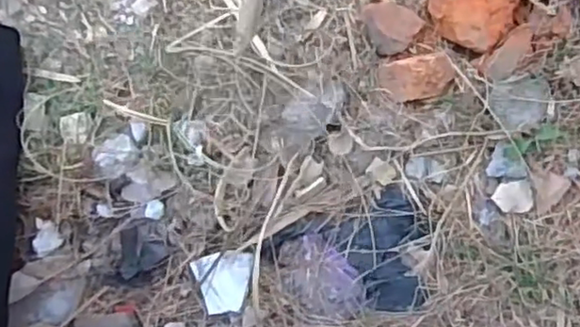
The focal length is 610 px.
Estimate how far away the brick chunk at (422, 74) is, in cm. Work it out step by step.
Opposite edges: (380, 86), (455, 69)
True span ≈ 6.5 cm
Apparent span = √((455 − 380)² + (86 − 69)²) = 77 px
Depth = focal length × true span / apparent span = 610 × 6.5 / 77 = 51.5 cm
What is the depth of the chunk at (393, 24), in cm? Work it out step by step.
Opposite edges: (363, 24), (424, 24)
True span ≈ 5.2 cm
Apparent span = 424 − 363 = 61 px
Depth = focal length × true span / apparent span = 610 × 5.2 / 61 = 52.0 cm
